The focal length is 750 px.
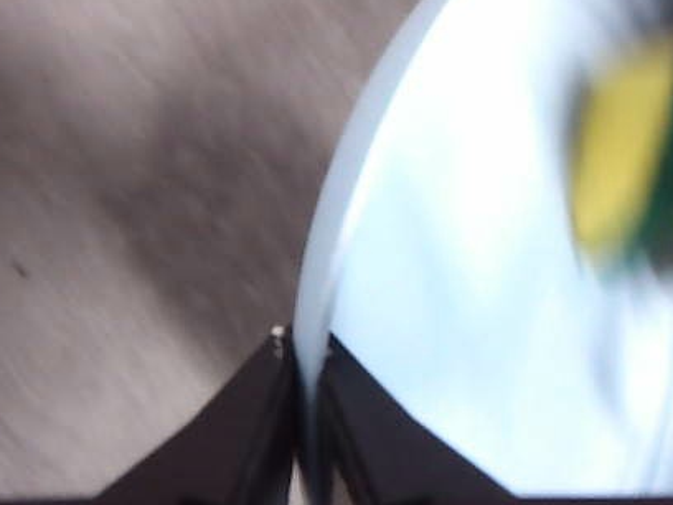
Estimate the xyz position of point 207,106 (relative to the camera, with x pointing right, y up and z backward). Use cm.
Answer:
(-5.0, 5.7, -28.6)

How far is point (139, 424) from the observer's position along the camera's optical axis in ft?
0.84

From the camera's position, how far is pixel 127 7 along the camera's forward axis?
28.1 cm

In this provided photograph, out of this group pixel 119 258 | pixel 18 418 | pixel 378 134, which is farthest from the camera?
pixel 119 258

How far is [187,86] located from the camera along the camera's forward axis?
0.28 metres

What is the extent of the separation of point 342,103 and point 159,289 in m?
0.11

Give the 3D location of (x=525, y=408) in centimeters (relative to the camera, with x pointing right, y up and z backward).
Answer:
(4.4, -3.6, -17.9)

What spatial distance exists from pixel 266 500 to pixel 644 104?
5.36 inches

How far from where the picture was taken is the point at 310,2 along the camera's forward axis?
0.31 meters

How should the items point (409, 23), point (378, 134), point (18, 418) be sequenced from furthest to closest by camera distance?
point (18, 418)
point (409, 23)
point (378, 134)

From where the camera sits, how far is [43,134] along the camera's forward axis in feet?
0.86

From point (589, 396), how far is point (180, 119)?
6.83 inches

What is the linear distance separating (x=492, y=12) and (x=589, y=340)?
8.9 cm

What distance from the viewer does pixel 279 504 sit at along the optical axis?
110mm

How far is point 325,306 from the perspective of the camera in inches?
4.40

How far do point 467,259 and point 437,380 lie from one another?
26 millimetres

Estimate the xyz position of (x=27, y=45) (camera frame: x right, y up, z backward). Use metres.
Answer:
(-0.113, 0.076, -0.266)

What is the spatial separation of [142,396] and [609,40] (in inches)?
7.23

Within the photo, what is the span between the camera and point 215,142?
285mm

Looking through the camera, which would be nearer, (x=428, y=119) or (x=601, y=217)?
(x=428, y=119)

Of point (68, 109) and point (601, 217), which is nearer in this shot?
point (601, 217)

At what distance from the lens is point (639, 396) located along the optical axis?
0.672 feet

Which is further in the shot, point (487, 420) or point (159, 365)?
point (159, 365)
